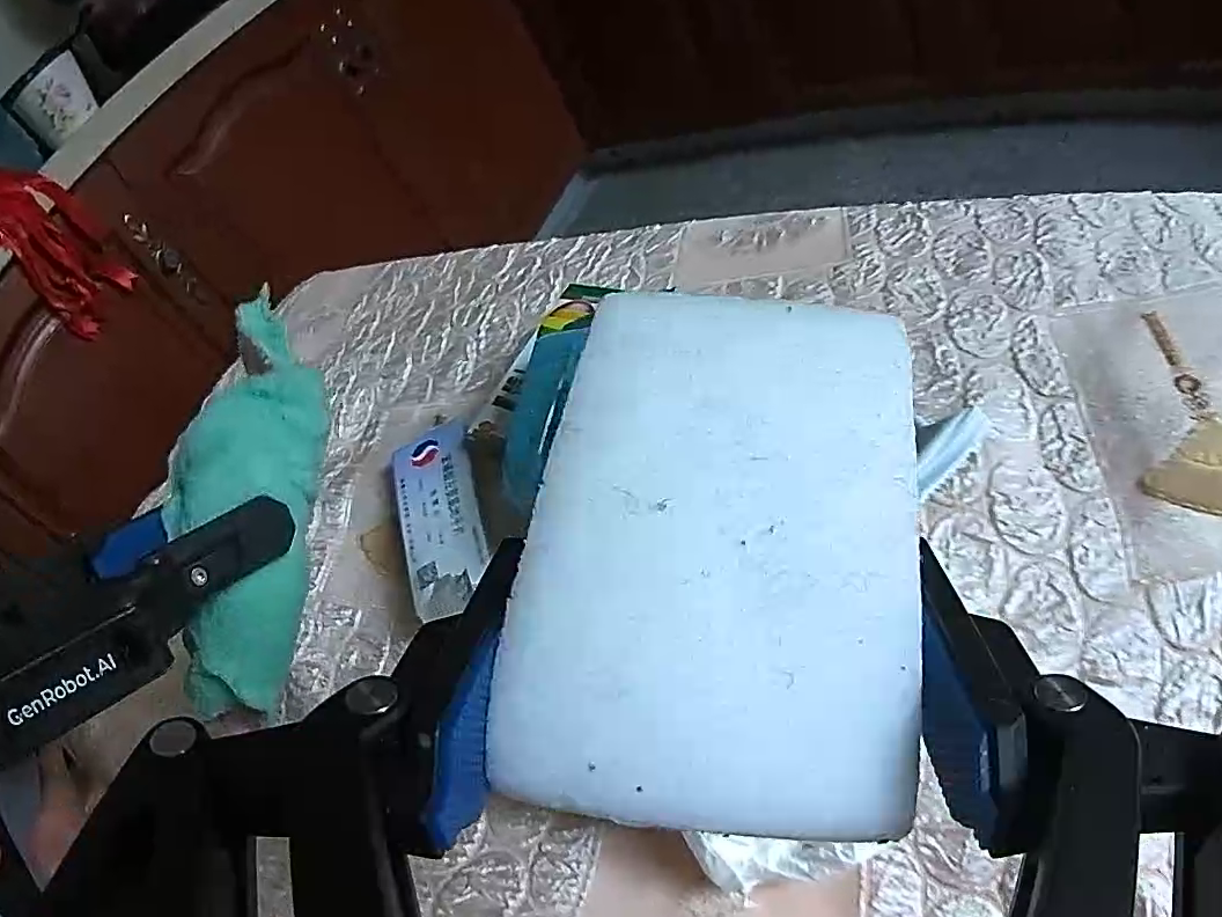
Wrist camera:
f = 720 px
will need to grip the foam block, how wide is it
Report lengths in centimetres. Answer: 5.5
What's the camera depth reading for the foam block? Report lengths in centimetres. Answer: 8.8
